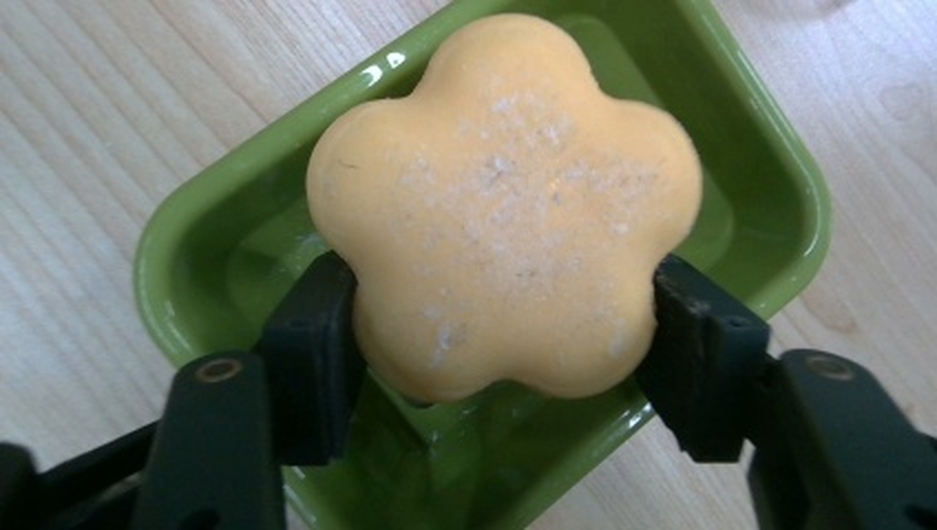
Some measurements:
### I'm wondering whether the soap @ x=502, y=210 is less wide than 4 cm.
no

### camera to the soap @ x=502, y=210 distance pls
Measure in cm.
about 6.9 cm

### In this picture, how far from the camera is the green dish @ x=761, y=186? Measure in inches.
about 4.5 in

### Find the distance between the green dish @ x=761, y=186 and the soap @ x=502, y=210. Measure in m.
about 0.079 m

